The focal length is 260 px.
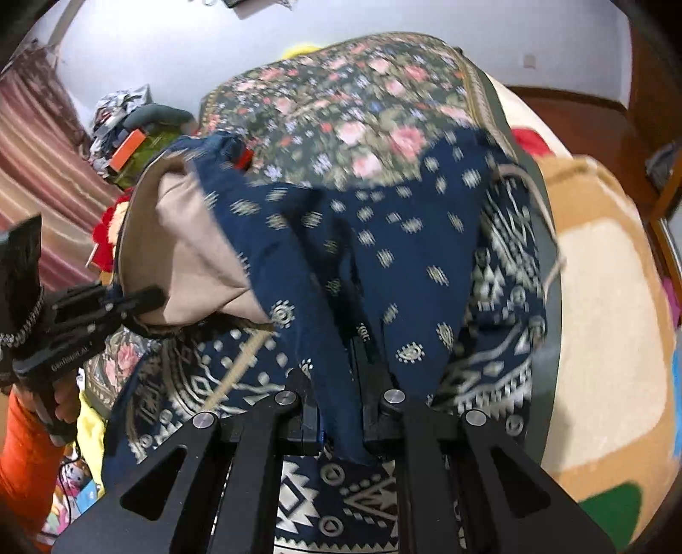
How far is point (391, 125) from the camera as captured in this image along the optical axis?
0.288 m

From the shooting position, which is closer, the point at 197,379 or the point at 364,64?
the point at 197,379

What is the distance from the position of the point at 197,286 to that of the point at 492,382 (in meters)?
0.214

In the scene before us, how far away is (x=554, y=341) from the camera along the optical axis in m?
0.127

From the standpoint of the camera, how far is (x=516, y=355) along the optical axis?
4.97 inches

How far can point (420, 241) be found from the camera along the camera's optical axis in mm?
155

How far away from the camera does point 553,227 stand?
0.517ft

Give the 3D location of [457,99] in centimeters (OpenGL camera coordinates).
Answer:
(21.5, 31.4, -33.6)

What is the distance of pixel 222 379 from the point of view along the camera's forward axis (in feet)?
0.549

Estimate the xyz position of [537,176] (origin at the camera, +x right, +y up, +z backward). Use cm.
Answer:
(20.3, 10.4, -18.7)

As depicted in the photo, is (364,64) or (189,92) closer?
(364,64)

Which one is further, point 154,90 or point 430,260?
point 154,90

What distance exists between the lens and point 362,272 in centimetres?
15.7

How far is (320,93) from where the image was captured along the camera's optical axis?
435 millimetres

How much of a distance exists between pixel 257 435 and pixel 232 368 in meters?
0.126

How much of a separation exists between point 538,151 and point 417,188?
249 mm

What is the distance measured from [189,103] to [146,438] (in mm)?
1826
